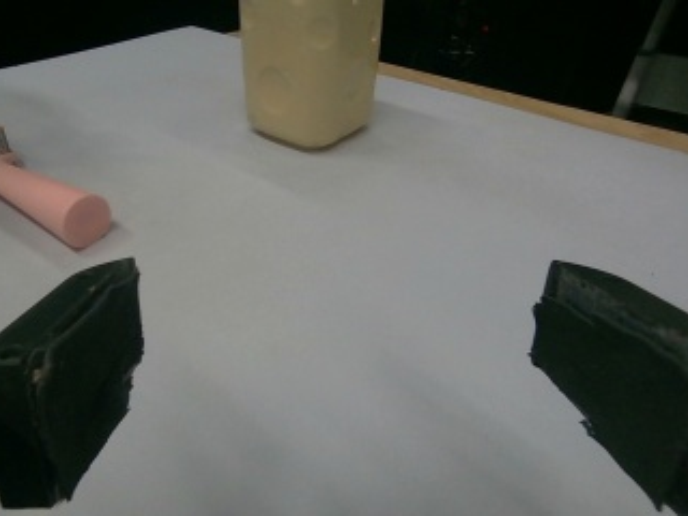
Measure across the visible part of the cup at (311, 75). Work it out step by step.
Actual span ≈ 9.7 cm
Endpoints: (244, 75), (377, 75)
Apparent span = 377 − 244 = 133 px
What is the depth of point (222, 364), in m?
0.196
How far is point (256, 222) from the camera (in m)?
0.278
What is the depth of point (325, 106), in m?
0.322
